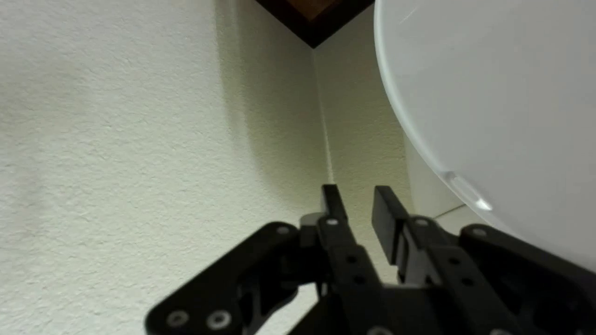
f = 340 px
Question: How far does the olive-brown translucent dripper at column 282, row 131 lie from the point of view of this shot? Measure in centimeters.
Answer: not in this picture

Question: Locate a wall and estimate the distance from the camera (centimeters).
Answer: column 116, row 139, 45 cm

